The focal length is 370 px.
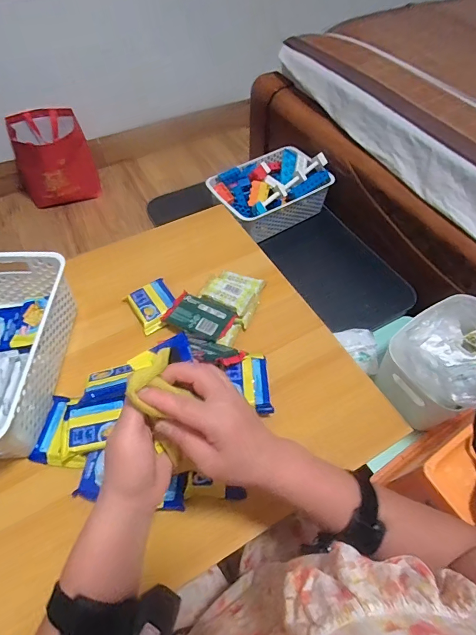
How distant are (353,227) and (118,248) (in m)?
0.642

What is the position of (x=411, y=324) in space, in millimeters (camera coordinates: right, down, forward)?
(321, 12, 688)

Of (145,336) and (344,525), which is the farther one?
(145,336)

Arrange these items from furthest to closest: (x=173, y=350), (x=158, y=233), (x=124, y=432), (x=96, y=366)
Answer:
(x=158, y=233) > (x=96, y=366) > (x=173, y=350) > (x=124, y=432)

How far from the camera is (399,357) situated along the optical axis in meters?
0.677

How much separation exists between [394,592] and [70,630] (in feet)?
0.814

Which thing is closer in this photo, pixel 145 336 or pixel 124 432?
pixel 124 432

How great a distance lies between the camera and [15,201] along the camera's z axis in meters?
1.699

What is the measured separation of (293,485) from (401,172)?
0.818m

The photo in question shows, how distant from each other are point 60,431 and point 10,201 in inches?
62.18

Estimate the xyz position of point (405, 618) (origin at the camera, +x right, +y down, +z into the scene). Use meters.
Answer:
(0.109, 0.195, 0.242)

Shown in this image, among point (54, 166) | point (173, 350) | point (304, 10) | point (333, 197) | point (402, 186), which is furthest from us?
point (304, 10)

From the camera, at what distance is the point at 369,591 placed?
10.48 inches

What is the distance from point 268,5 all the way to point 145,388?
2093mm

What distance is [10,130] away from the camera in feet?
4.822

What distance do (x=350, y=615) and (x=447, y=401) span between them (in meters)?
0.466

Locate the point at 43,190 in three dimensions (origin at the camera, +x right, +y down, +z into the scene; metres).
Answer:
(-0.801, -0.522, 1.535)

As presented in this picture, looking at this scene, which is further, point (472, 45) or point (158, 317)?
point (472, 45)

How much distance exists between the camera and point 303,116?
1083mm

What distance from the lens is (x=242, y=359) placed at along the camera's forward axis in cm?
56.5

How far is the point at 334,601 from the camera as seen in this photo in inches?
10.47

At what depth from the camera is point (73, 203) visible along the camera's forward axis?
1.623 m

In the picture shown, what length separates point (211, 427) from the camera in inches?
13.26
